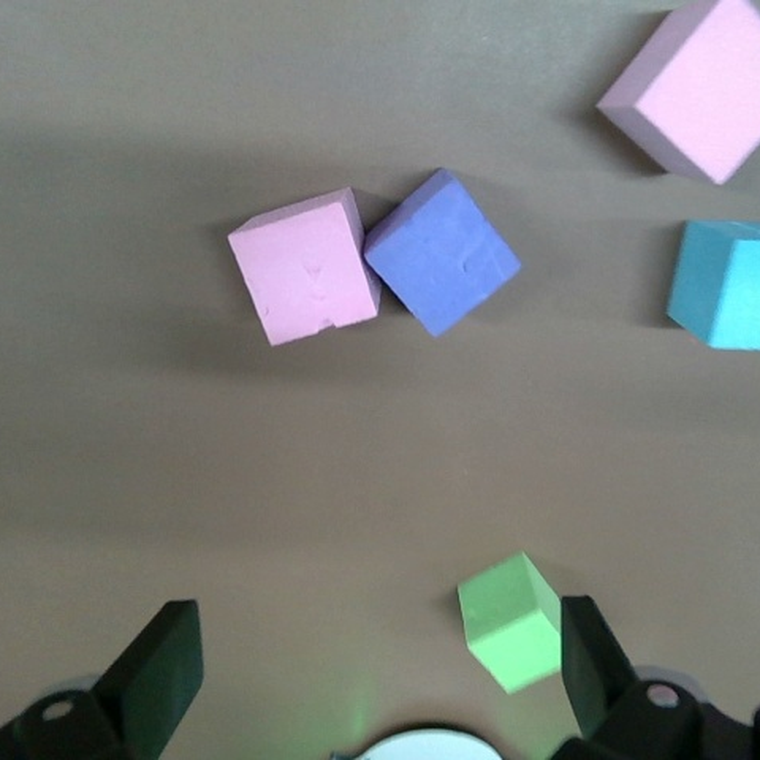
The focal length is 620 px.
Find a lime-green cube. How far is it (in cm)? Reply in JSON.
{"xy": [510, 621], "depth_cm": 42.7}
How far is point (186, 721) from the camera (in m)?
0.537
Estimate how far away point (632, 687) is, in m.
0.111
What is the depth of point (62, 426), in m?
0.409
